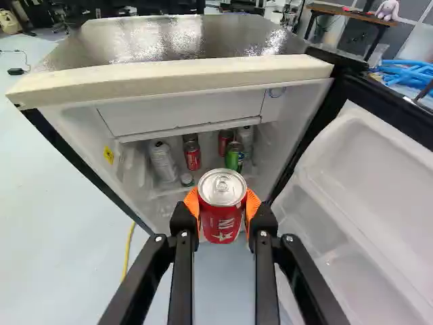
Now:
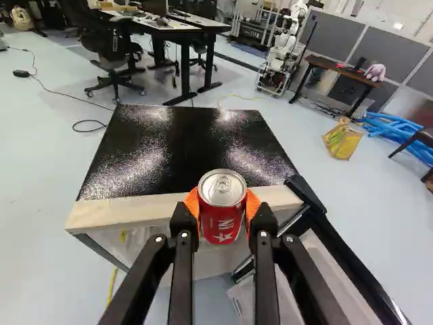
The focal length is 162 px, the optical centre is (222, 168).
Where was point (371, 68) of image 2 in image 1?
[381, 7]
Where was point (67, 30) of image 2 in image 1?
[54, 26]
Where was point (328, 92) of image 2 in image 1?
[337, 43]
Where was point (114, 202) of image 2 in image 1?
[73, 70]
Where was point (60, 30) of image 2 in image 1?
[48, 27]
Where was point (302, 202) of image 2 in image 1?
[332, 65]
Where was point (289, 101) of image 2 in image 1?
hidden
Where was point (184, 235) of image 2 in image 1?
on the gripper
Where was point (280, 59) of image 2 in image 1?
[279, 11]
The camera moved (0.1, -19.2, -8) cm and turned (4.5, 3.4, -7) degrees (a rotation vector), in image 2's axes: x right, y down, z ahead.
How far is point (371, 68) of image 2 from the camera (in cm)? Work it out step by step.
Same point in image 1: (381, 7)
Lens distortion: too large to triangulate
Depth ≈ 209.8 cm
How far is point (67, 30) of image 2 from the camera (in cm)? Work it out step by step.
Same point in image 1: (54, 26)
Lens distortion: too large to triangulate
Depth ≈ 334.7 cm
